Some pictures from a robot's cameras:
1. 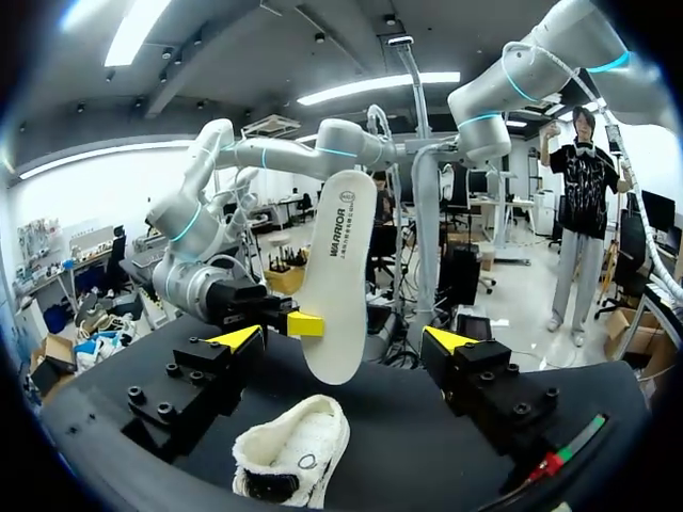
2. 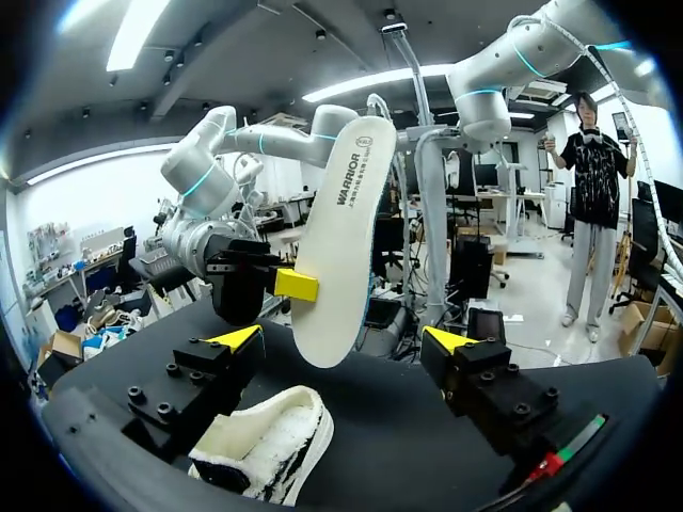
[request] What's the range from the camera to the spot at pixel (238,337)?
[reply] 3.6 in
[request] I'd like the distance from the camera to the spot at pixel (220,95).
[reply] 126.3 in
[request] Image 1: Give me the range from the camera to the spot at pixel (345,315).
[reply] 9.2 in
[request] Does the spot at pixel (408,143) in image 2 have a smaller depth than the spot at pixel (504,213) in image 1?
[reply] yes
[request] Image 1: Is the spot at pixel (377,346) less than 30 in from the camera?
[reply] no
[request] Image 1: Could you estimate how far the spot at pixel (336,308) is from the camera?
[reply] 9.4 in
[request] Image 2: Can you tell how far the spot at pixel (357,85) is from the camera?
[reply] 109.0 in
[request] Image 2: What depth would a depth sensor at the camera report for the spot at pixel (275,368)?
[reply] 12.8 in
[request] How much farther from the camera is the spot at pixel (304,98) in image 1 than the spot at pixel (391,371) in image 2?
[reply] 108.0 in
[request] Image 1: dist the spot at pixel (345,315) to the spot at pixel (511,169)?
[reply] 251.9 in
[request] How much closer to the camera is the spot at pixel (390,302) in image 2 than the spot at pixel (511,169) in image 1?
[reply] 123.4 in
